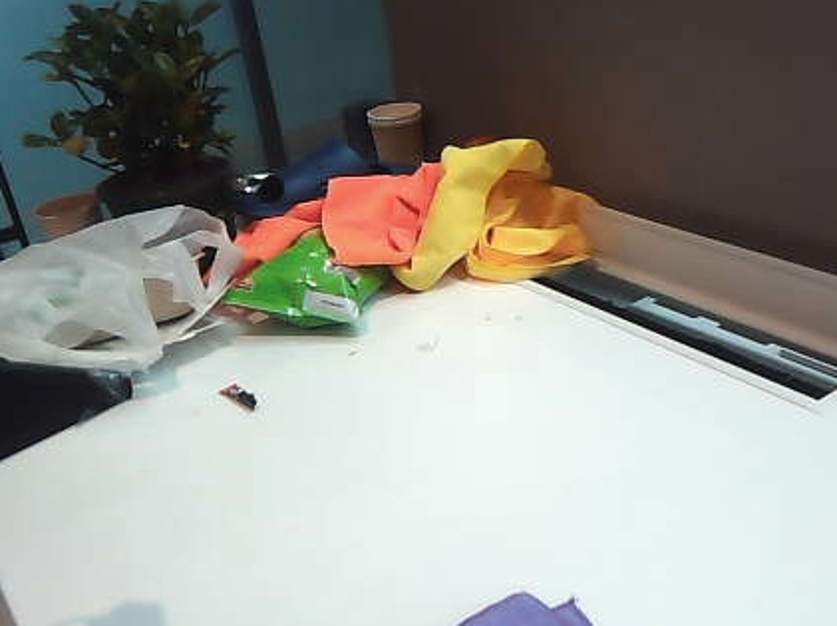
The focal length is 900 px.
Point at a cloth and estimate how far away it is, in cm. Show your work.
Pixel: (374, 215)
Edge pixels: (322, 218), (425, 212)
Size in pixels = sqrt((425 - 322)^2 + (218 - 212)^2) = 103 px
True size: about 11.2 cm
Distance = focal length * true size / size in pixels = 900 * 11.2 / 103 = 97.9 cm
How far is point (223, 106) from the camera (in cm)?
102.8
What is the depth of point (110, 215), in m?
1.060
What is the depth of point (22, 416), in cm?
37.3
